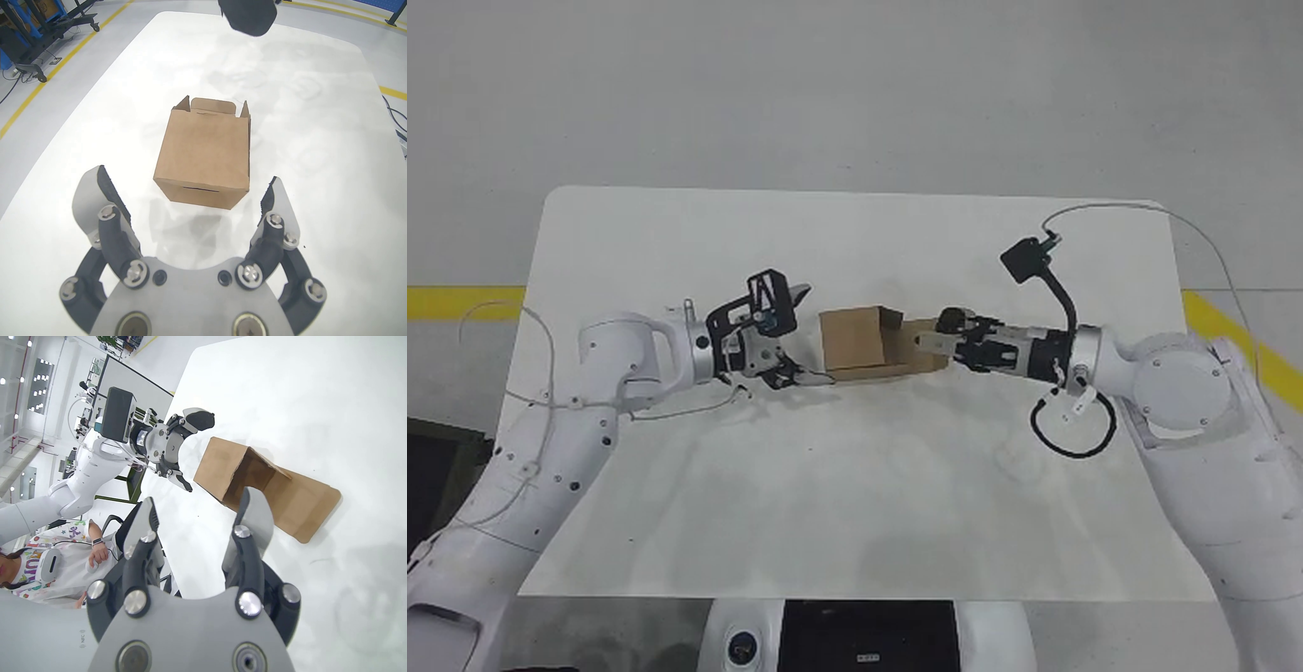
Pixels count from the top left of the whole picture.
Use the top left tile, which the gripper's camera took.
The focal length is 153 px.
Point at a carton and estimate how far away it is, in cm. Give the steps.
Location: (206, 153)
Edges: (160, 147), (249, 156)
Size in pixels = sqrt((249 - 160)^2 + (156 - 147)^2) = 89 px
Actual size ≈ 7.3 cm
Distance = focal length * actual size / size in pixels = 153 * 7.3 / 89 = 12.5 cm
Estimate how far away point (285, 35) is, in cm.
37.0
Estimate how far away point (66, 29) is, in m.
1.600
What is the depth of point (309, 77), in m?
0.300
